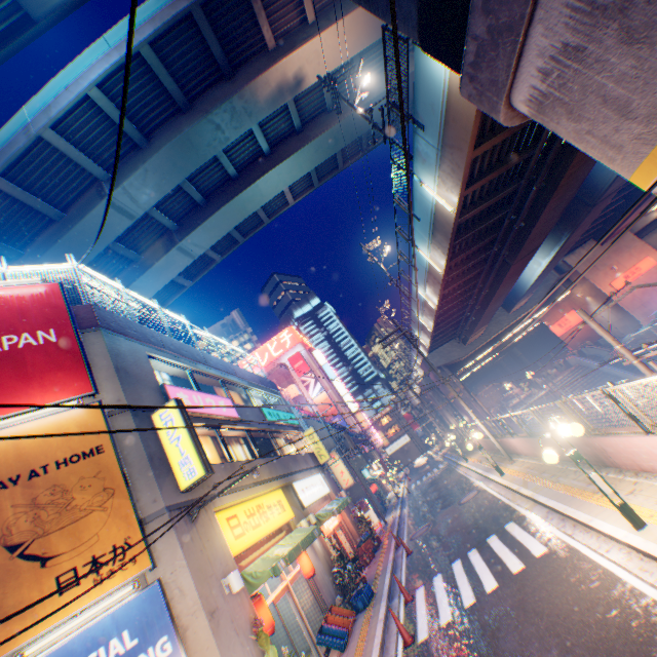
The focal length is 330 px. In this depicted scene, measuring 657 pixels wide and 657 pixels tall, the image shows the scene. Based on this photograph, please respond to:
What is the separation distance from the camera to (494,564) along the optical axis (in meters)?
9.39

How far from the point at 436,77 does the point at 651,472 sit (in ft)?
37.7

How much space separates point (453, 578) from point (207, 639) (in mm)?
7320

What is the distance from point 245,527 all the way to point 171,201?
20735mm

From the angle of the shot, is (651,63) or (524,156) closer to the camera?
(651,63)

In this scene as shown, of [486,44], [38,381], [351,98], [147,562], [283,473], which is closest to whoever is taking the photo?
[486,44]

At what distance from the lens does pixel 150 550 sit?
7.36 m

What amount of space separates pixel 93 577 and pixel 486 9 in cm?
1333

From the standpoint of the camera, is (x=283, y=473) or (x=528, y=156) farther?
(x=283, y=473)

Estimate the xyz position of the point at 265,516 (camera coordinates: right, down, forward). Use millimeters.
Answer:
(-2336, 6971, 12156)

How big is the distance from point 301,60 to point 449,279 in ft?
49.4

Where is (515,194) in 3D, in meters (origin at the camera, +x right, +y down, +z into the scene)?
(8.15, -5.83, 14.29)

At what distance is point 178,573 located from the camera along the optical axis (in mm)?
7461

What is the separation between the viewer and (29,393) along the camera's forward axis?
8312 mm

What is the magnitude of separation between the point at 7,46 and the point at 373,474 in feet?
135

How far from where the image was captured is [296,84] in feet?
63.7

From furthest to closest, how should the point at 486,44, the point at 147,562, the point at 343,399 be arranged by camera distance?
the point at 343,399
the point at 147,562
the point at 486,44

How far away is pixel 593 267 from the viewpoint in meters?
32.2

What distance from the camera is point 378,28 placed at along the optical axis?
1955 centimetres

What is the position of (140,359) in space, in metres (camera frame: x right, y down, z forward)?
(-6.46, 1.07, 11.27)

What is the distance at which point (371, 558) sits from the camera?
17688 mm

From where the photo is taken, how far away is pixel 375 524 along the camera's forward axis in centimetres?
2200

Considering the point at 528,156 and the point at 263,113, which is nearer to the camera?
the point at 528,156
